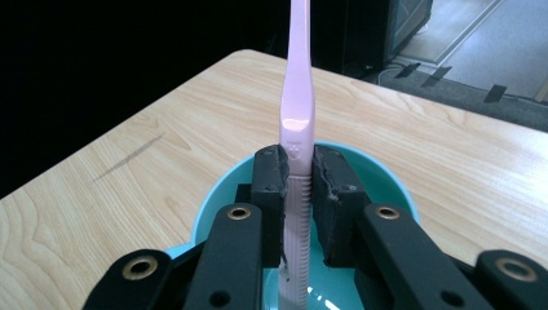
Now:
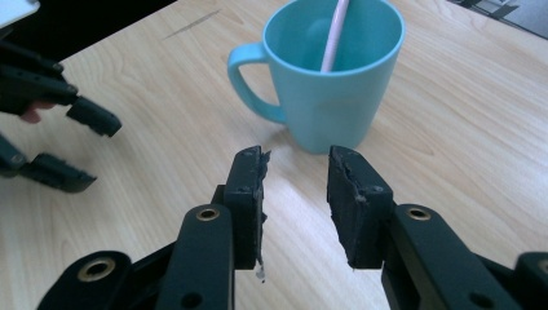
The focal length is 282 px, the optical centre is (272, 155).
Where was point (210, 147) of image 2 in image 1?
out of view
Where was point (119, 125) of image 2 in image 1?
out of view
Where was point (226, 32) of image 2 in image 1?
[171, 163]
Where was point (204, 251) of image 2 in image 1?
on the gripper
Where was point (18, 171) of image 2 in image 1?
out of view
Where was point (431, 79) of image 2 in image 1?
[430, 201]
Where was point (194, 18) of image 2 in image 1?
[132, 148]
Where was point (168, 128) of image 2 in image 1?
out of view
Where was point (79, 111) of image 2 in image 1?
out of view
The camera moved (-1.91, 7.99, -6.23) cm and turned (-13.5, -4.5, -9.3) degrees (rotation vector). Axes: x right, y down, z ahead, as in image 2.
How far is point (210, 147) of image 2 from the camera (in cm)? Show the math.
In image 1: out of view, so can't triangulate
Depth ≈ 26.4 cm
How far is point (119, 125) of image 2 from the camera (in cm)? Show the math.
In image 1: out of view, so can't triangulate
Depth ≈ 25.4 cm
